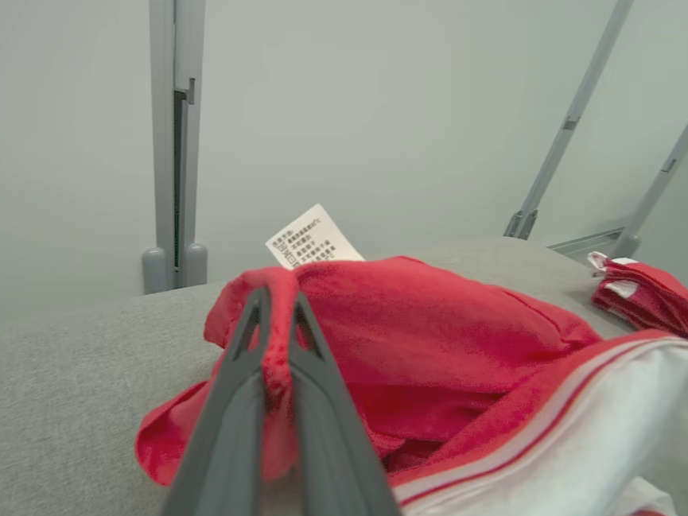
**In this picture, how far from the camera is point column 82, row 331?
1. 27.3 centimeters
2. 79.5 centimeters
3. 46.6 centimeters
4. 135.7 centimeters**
1.

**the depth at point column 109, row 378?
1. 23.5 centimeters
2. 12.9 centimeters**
1.

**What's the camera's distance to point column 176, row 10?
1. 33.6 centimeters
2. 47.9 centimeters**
2.

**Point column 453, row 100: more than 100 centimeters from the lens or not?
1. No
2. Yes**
1.

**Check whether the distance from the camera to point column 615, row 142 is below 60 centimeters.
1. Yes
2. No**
2.

